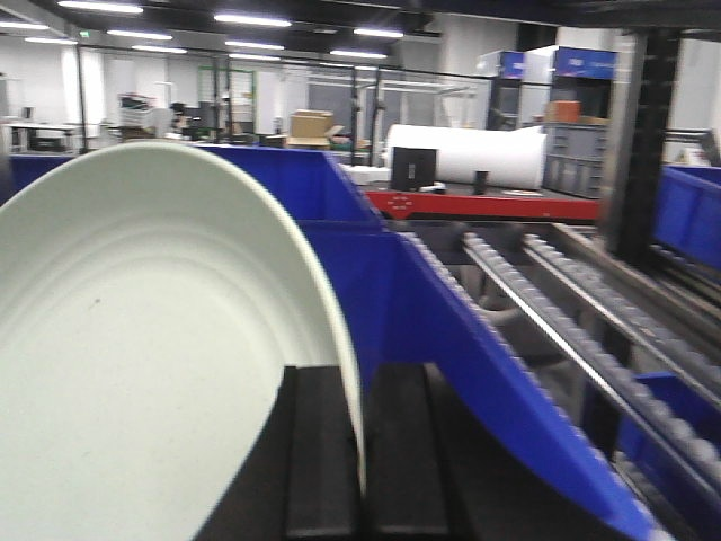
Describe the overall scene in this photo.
A pale, round, plate-like object is held close to the camera by dark gripper fingers, in front of a blue bin. To the right is a metal rack with rows of rollers, and more blue bins. Behind them is a large indoor workspace with ceiling strip lights, boxes and a big white roll.

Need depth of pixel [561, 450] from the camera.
30.4 centimeters

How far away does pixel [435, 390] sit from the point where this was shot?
10.2 centimeters

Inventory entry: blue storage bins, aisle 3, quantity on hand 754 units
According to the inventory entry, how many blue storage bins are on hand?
754 units

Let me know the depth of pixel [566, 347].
91.4 centimeters

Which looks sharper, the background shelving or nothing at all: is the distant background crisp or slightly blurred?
Slightly blurred

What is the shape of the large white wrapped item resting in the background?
A cylinder, like a roll

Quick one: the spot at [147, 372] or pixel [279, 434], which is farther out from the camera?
the spot at [147, 372]

